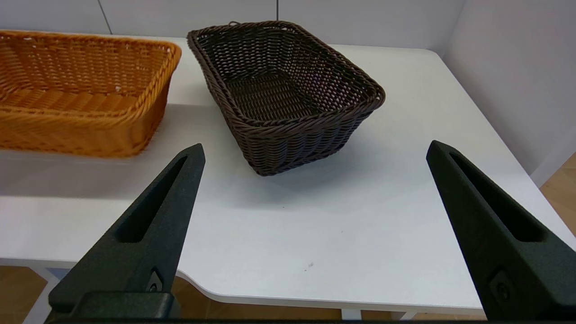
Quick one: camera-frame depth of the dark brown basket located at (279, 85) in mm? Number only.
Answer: 545
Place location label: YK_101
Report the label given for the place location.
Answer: The place location label is YK_101.
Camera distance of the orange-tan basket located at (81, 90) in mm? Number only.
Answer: 507
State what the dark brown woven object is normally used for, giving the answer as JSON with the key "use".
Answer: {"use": "holding or storing items"}
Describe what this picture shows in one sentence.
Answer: Two empty woven baskets, one orange-tan and one dark brown, sit on a white table, with the dark fingers of a gripper in the foreground.
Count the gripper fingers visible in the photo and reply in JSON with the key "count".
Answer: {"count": 2}
